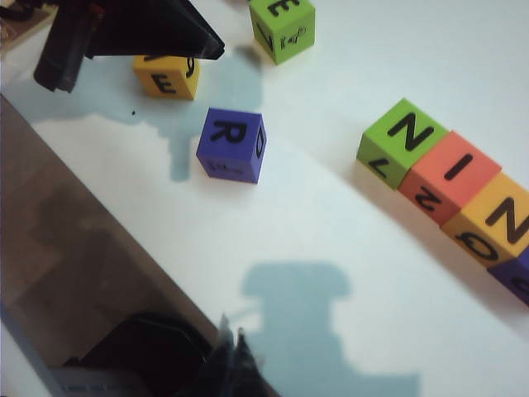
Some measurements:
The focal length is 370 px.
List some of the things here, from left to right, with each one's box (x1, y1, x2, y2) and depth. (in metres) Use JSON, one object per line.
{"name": "yellow letter block", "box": [133, 55, 200, 100], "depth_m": 0.384}
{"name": "purple letter block", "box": [197, 108, 266, 184], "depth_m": 0.335}
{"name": "green letter block", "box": [250, 0, 315, 65], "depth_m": 0.381}
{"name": "green letter block", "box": [357, 98, 448, 189], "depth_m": 0.321}
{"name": "red letter block", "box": [398, 132, 501, 225], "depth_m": 0.304}
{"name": "yellow letter block", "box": [441, 173, 529, 268], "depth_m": 0.287}

